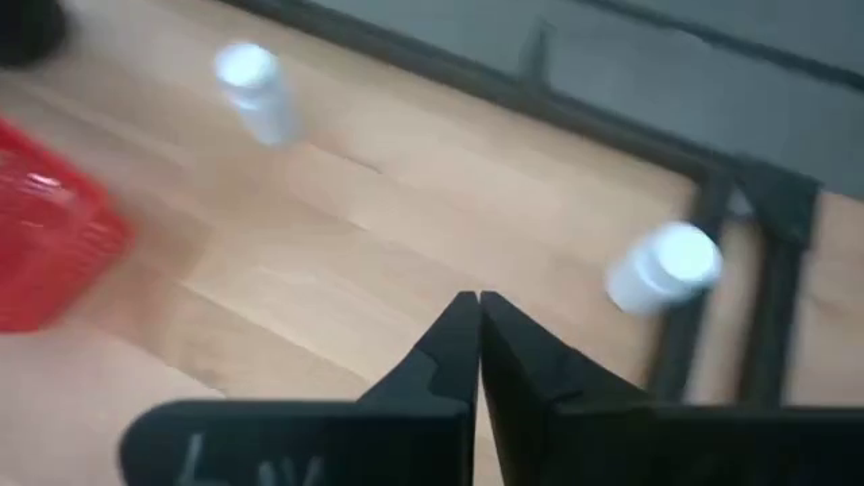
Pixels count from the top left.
Robot self-check: advance 98 millimetres in gripper direction; still short of the black table frame rail at (780, 193)? -> Yes.
From the wrist camera view, is the red basket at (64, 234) on the gripper's left side? -> Yes.
Is it a move to the right to line the TCP up with the black table frame rail at (780, 193)? -> Yes.
Question for the scene: gripper goes 100 millimetres ahead in its facing direction — is the white pill bottle at (247, 65) still beyond it? -> Yes.
